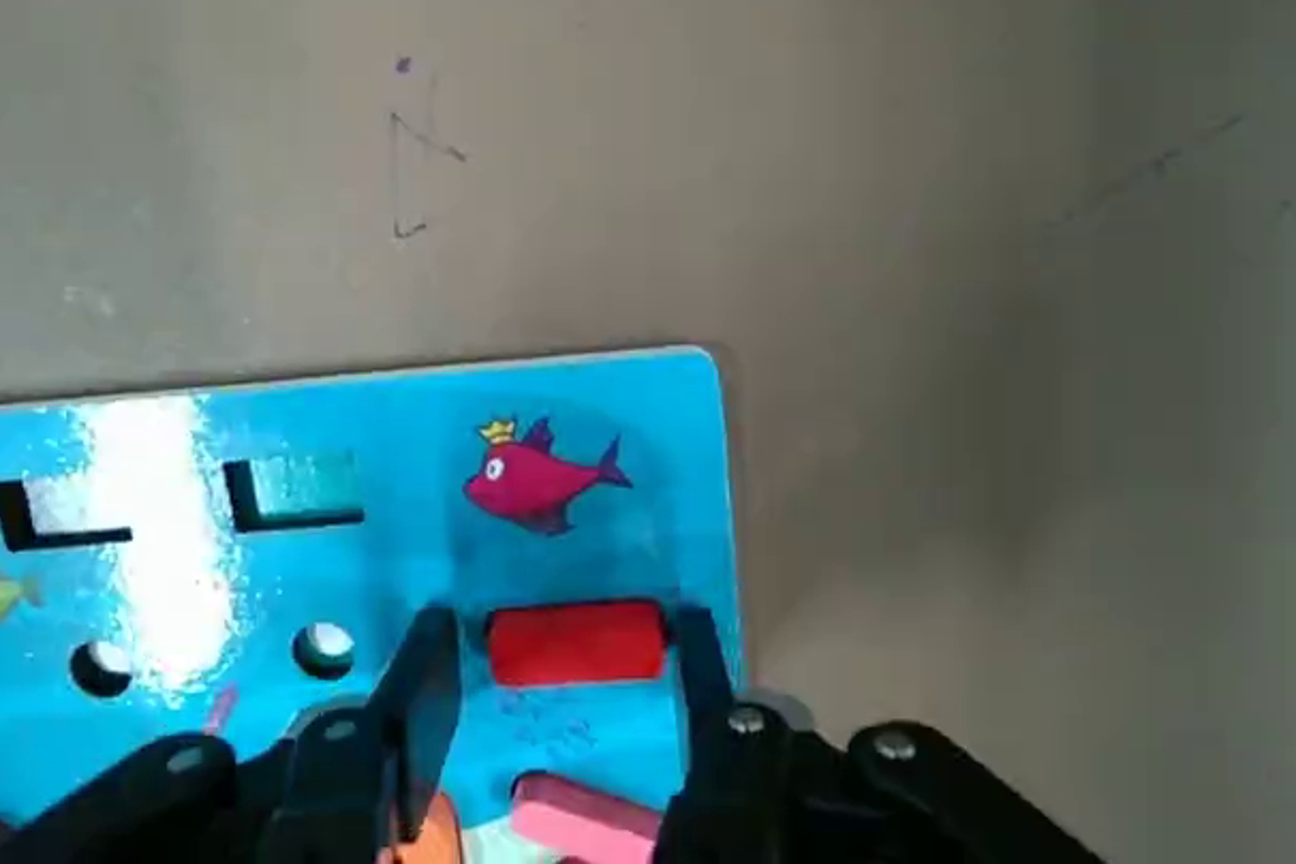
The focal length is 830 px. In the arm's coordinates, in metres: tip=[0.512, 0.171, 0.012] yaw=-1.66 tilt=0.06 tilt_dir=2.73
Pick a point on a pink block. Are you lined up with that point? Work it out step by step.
Pink block: pixel (595, 826)
Spot straight below the gripper: (569, 644)
Gap right in the image ≈ 0.004 m
Gap up in the image ≈ -0.039 m
Image right, in the arm's axes = (cos(yaw), sin(yaw)) = (cos(-1.66), sin(-1.66)) = (-0.089, -0.996)
Image up, in the arm's axes = (-sin(yaw), cos(yaw)) = (0.996, -0.089)
Move = gap right × image right + gap up × image up = 0.004 × (-0.089, -0.996) + (-0.039) × (0.996, -0.089) = (-0.039, -0.001) m
Goal = tip + move = (0.512, 0.171) + (-0.039, -0.001) = (0.473, 0.170) m
Length of the move = √((-0.039)² + (-0.001)²) = 0.039 m
Lined up (within 0.02 m)? 0.039 ≥ 0.02, so no
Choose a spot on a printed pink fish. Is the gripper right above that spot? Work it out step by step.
Printed pink fish: pixel (522, 484)
Spot straight below the gripper: (569, 644)
Gap right in the image ≈ -0.008 m
Gap up in the image ≈ 0.029 m
Image right, in the arm's axes = (cos(yaw), sin(yaw)) = (cos(-1.66), sin(-1.66)) = (-0.089, -0.996)
Image up, in the arm's axes = (-sin(yaw), cos(yaw)) = (0.996, -0.089)
Move = gap right × image right + gap up × image up = -0.008 × (-0.089, -0.996) + 0.029 × (0.996, -0.089) = (0.030, 0.005) m
Goal = tip + move = (0.512, 0.171) + (0.030, 0.005) = (0.542, 0.176) m
Length of the move = √(0.030² + 0.005²) = 0.030 m
Lined up (within 0.02 m)? 0.030 ≥ 0.02, so no
